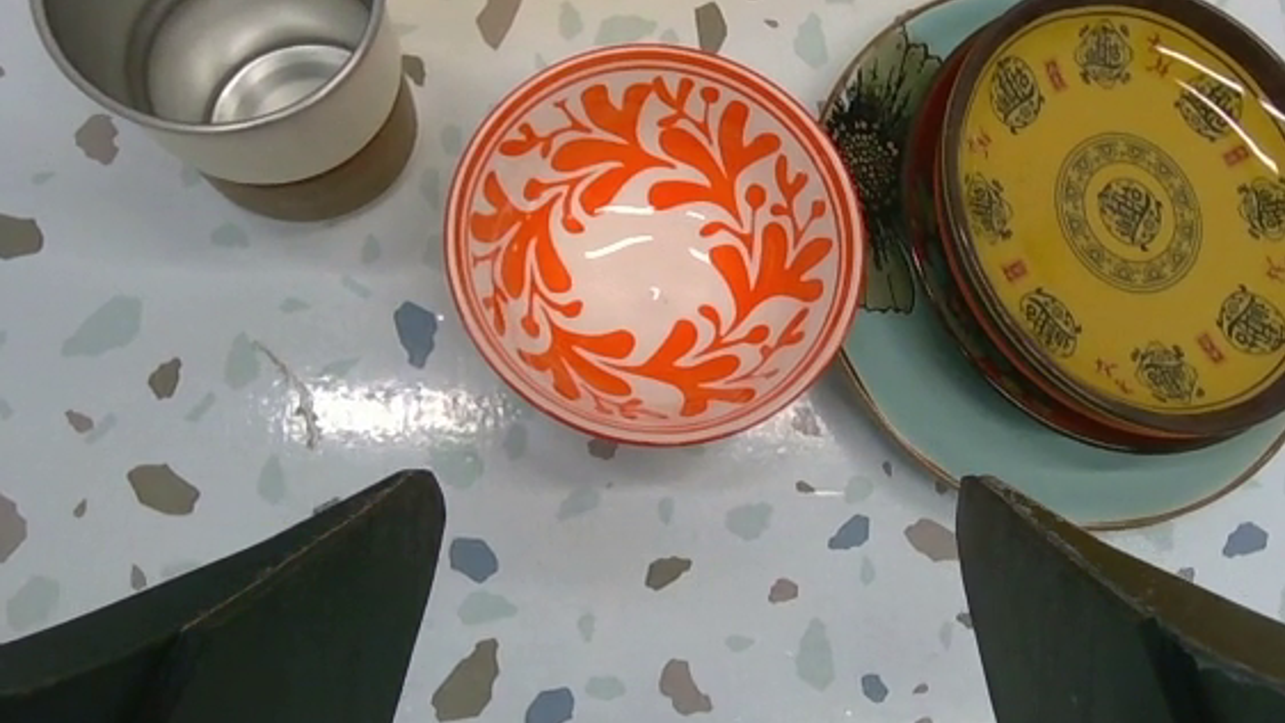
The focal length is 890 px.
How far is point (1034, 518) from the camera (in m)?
0.118
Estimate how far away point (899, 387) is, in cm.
28.8
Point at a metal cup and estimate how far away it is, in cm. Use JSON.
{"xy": [218, 8], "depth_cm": 26.3}
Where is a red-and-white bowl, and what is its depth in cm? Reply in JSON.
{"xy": [655, 241], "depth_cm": 28.7}
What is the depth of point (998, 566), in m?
0.125
